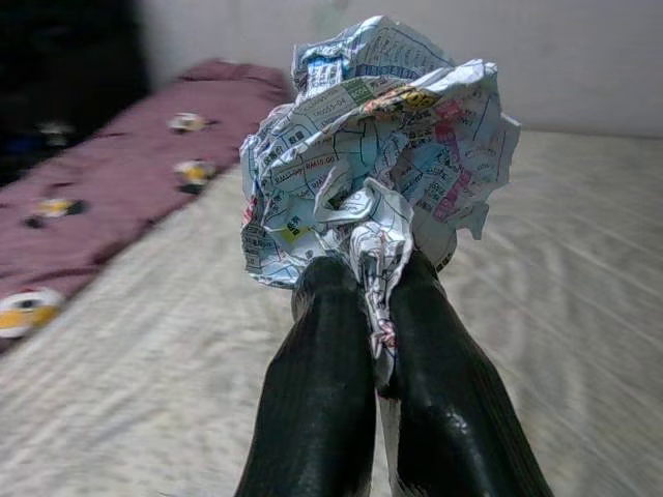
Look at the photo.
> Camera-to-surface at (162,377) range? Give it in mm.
514
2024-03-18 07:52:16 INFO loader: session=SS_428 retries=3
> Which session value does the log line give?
SS_428
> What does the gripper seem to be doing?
Holding up a crumpled piece of printed paper
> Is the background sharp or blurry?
It's blurry
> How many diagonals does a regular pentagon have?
Five
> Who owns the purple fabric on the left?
The photo can't tell me that
